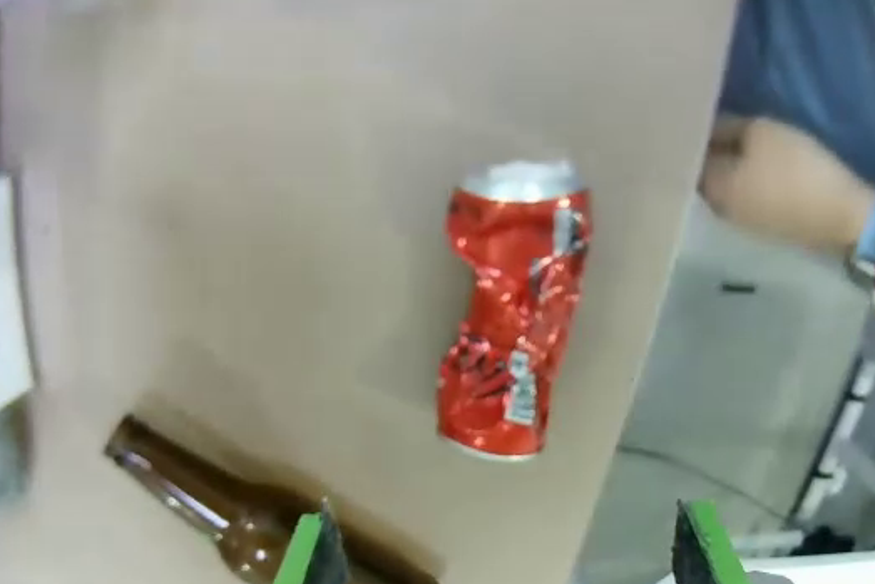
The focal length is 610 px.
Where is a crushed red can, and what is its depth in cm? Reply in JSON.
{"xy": [519, 216], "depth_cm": 22.6}
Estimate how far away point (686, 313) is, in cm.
133.1
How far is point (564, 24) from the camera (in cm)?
24.0
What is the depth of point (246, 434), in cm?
29.1
